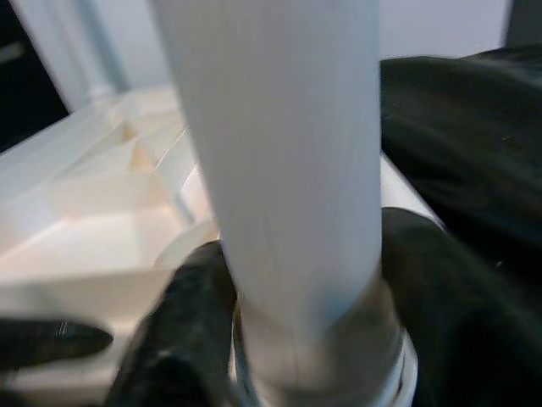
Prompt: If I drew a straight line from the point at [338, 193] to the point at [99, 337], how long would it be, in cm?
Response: Around 15.1 centimeters.

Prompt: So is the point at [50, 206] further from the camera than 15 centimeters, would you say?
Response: Yes

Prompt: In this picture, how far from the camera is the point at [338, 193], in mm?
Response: Somewhere near 56 millimeters.

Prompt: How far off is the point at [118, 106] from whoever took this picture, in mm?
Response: It's roughly 557 millimeters from the lens.

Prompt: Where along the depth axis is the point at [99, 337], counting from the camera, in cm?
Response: Around 15.9 centimeters.

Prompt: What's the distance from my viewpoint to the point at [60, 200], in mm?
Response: It's 321 millimeters away.

